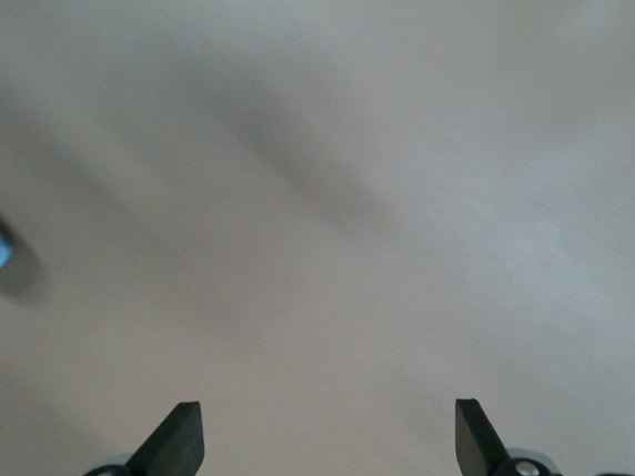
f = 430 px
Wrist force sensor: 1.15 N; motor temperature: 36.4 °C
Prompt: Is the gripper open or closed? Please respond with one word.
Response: Open

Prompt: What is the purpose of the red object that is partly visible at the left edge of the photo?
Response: The object is blue, not red; its purpose is unclear.

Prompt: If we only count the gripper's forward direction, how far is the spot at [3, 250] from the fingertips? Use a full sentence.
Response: Along where the gripper points, the separation between its tips and the spot at [3, 250] is 21.7 cm.

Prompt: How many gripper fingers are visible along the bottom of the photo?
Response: There are two gripper fingers visible.

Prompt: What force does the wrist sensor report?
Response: 1.15 N

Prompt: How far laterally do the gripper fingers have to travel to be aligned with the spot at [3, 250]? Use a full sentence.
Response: Centering the tool tip on the spot at [3, 250] calls for a sideways translation of 29.7 cm left.

